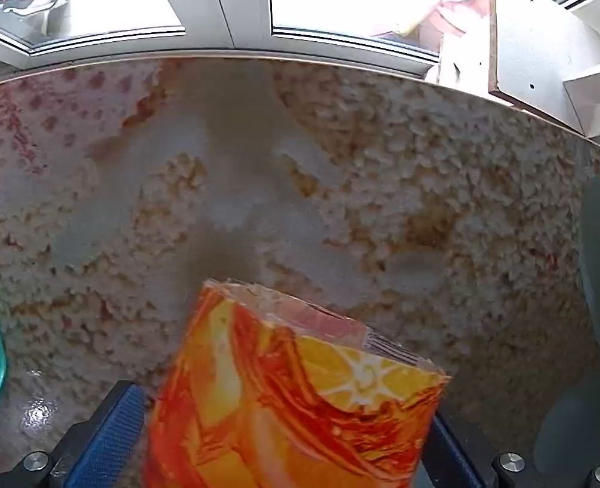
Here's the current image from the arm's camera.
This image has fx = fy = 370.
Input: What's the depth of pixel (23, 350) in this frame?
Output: 4.0 inches from the camera.
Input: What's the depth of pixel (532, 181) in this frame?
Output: 4.2 inches from the camera.
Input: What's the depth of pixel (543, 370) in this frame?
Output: 4.6 inches from the camera.
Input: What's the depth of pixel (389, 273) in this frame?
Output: 4.2 inches from the camera.
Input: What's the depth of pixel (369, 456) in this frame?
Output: 2.0 inches from the camera.
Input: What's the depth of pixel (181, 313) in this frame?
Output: 4.1 inches from the camera.
